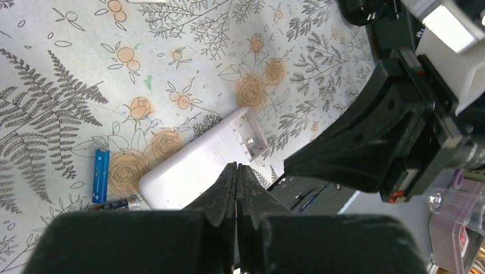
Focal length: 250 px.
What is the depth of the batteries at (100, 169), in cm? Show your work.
Real size ≈ 4.4 cm
Edges: (99, 204), (102, 149)
Size in the image = √((102 − 99)² + (204 − 149)²) = 55 px
Depth = focal length × real size / size in the image = 250 × 4.4 / 55 = 20.0 cm
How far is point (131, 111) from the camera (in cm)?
20.5
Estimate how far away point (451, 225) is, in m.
0.550
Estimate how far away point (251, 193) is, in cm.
9.5
